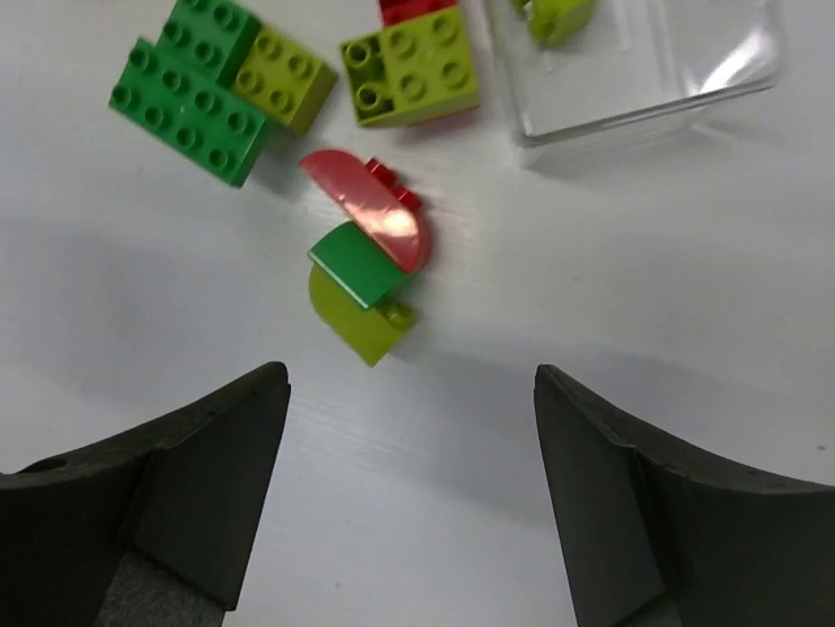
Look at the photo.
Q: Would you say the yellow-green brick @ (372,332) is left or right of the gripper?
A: Left
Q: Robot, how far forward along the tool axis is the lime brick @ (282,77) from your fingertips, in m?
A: 0.130m
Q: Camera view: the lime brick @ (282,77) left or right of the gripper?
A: Left
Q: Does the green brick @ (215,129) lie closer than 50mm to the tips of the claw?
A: No
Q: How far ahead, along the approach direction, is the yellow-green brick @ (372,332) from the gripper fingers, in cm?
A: 4.5cm
